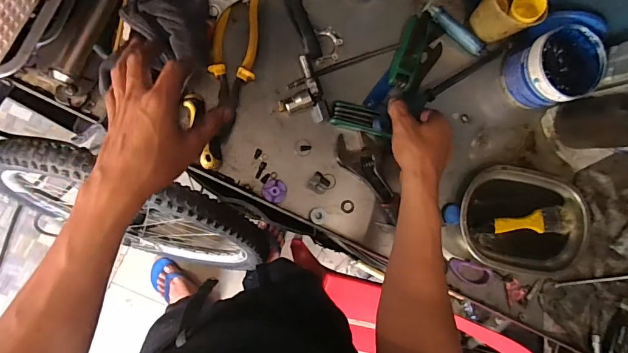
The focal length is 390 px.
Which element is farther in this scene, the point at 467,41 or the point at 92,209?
the point at 467,41

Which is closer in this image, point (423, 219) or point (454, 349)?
point (454, 349)

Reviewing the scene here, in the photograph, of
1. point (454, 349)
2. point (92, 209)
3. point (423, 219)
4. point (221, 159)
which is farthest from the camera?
point (221, 159)

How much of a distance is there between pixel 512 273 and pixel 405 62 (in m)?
0.365

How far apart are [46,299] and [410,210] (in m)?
0.360

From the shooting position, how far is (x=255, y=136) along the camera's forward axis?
0.559m

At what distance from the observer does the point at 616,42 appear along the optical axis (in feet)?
1.773

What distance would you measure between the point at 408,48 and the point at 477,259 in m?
0.333

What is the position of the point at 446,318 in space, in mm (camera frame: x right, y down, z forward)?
(140, 150, 412)

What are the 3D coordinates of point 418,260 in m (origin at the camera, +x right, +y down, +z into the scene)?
(0.115, 0.093, 0.431)

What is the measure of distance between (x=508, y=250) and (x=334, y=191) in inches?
13.50

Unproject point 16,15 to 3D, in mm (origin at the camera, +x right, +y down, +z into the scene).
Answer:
(-269, -146, 353)

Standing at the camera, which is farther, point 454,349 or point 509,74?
point 509,74

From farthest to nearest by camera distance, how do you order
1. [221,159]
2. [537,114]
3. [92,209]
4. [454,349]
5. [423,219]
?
1. [537,114]
2. [221,159]
3. [423,219]
4. [454,349]
5. [92,209]

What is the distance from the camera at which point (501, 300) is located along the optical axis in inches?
24.06

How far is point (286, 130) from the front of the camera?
0.566 m

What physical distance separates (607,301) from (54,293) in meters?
0.768

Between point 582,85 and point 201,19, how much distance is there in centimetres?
54.5

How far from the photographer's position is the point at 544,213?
2.031 ft

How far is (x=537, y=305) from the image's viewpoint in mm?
615

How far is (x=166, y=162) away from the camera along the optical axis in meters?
0.351

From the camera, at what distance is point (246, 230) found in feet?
2.834

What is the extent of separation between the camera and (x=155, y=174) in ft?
1.140
